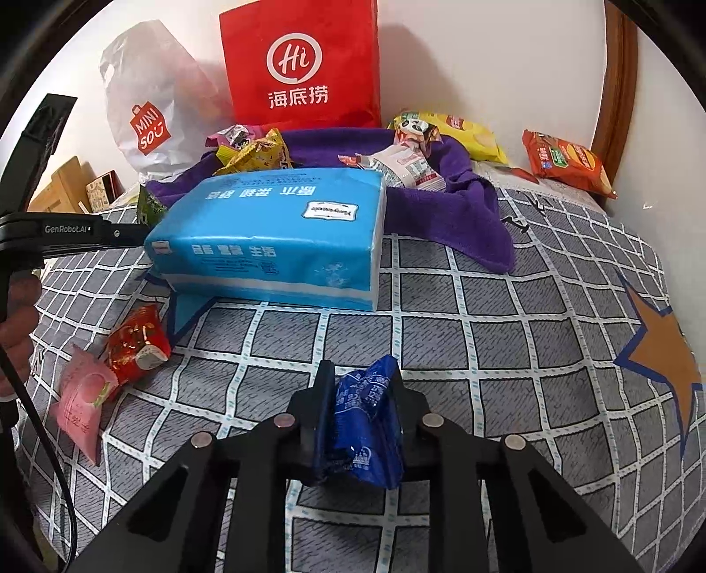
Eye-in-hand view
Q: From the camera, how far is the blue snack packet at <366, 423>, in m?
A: Roughly 0.086 meters
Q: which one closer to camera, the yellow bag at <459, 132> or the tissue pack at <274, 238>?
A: The tissue pack
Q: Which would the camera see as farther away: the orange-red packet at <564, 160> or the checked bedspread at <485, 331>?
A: The orange-red packet
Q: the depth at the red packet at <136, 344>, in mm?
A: Roughly 125 millimeters
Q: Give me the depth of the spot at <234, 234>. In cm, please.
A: Roughly 13.0 centimeters
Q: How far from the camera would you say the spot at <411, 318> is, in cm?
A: Roughly 15.8 centimeters
